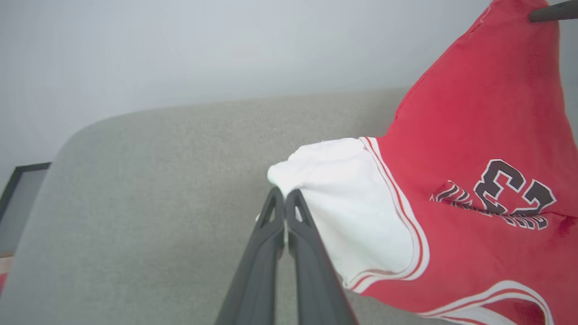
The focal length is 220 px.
If I'm looking through this camera, how far away is the spot at pixel (206, 306) in mm?
=> ~210 millimetres
Any idea how far the spot at pixel (266, 82) is from the spot at pixel (495, 79) in mm?
=> ~455 millimetres
Give me the difference in range between the spot at pixel (266, 82) and the spot at pixel (220, 186), the first being farther. Use mm.
=> ~299 millimetres
Which lies at the greater depth: the spot at pixel (441, 13) or the spot at pixel (110, 226)?
=> the spot at pixel (441, 13)
what is distance between the spot at pixel (206, 306) and the spot at pixel (328, 121)
Use mm.
=> ~281 millimetres
Work out how far the spot at pixel (328, 121) is from the camera's viewpoint. Use mm.
=> ~348 millimetres
